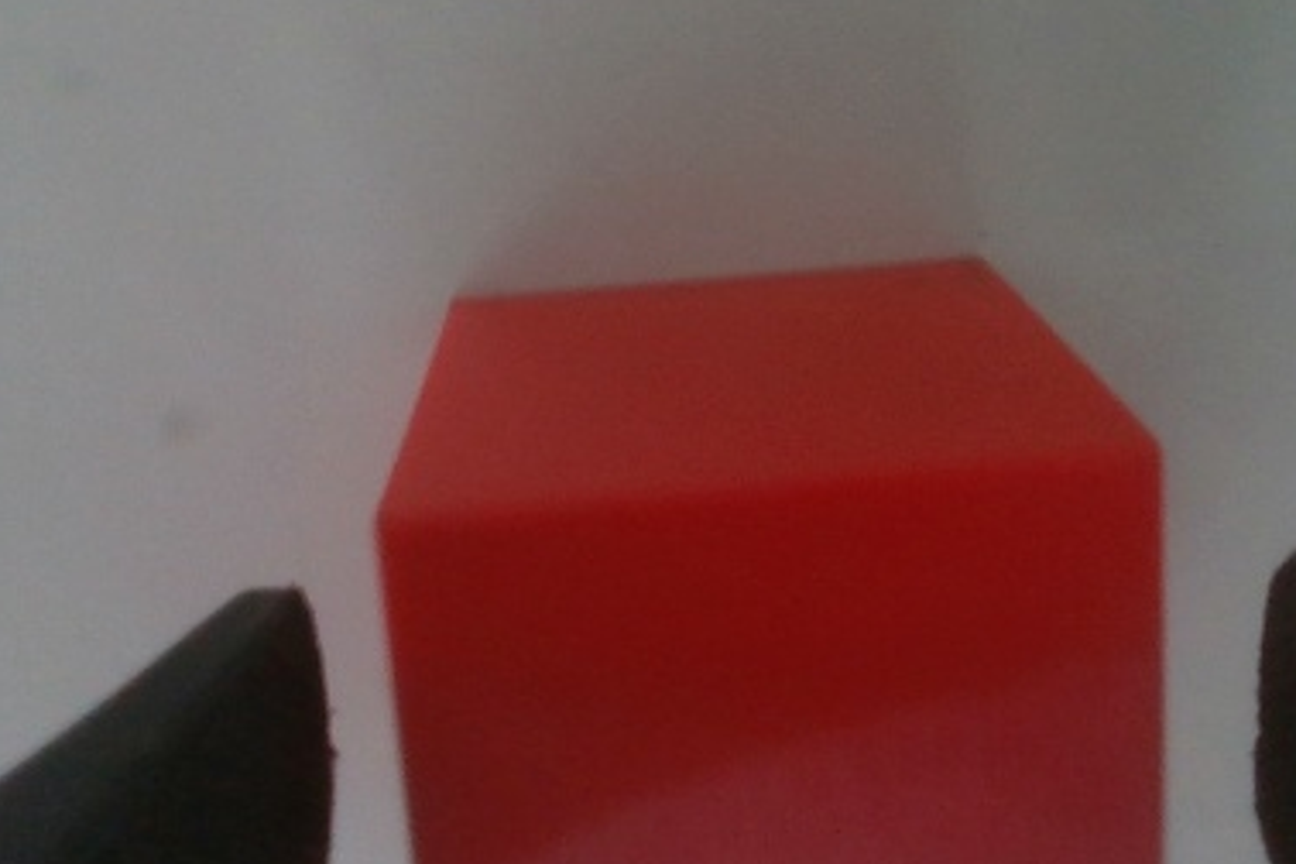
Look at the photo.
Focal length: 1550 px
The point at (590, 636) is 53 mm above the work surface.
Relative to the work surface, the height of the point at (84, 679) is 0 mm.
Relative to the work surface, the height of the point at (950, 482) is 52 mm.
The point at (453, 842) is 54 mm above the work surface.
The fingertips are 40 mm off the work surface.
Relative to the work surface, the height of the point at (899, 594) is 53 mm.
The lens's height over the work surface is 149 mm.
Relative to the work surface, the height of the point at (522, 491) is 49 mm.
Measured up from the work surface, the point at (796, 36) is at 0 mm.
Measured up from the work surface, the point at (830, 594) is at 53 mm.
